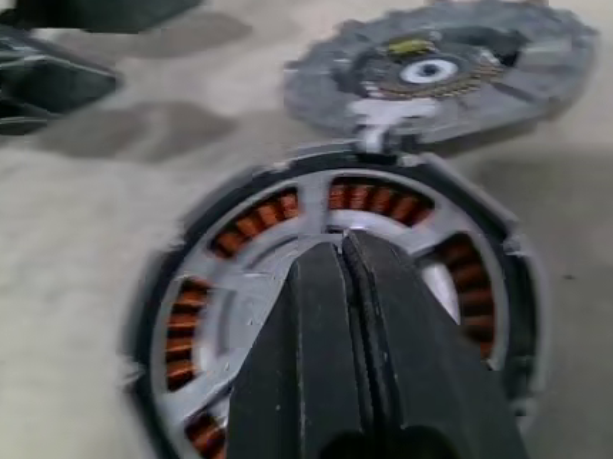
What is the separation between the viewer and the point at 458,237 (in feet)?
0.395

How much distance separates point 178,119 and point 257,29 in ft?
0.174

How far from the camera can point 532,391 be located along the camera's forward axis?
0.099 metres

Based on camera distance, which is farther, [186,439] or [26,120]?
[26,120]

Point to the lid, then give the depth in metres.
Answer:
[441,69], 0.169 metres

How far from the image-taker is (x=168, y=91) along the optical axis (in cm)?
21.9

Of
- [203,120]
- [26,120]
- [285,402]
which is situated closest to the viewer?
[285,402]

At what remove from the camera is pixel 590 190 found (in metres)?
0.143

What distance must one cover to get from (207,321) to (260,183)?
0.034 metres

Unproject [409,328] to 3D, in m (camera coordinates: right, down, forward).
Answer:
(0.012, 0.012, 0.068)

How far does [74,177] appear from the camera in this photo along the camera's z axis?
20.1cm

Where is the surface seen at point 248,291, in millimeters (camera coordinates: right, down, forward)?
(-13, 14, 128)

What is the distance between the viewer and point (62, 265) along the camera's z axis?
0.577 ft

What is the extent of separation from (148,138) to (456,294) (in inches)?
5.30

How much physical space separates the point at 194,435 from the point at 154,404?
0.011 meters

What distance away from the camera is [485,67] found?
164mm

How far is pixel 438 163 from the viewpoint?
0.126m

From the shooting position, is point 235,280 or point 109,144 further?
point 109,144
